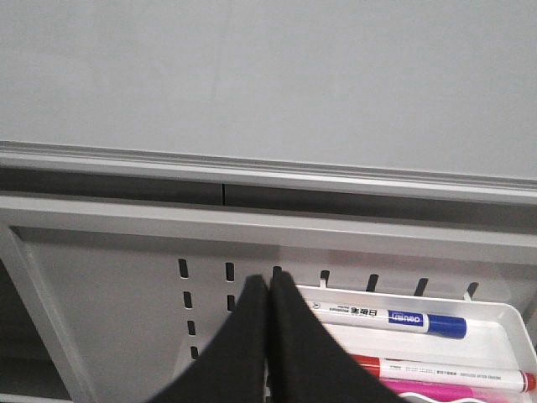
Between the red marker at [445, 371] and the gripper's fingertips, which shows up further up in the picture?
the gripper's fingertips
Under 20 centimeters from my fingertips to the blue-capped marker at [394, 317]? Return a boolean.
false
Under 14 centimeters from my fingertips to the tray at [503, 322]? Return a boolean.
false
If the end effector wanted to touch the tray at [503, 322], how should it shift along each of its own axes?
19.2 centimeters right / 14.8 centimeters down / 18.0 centimeters forward
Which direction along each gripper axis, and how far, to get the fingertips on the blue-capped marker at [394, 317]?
10.3 centimeters right / 14.5 centimeters down / 18.3 centimeters forward
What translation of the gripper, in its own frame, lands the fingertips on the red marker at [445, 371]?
12.7 centimeters right / 15.7 centimeters down / 13.7 centimeters forward
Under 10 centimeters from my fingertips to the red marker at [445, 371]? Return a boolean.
false
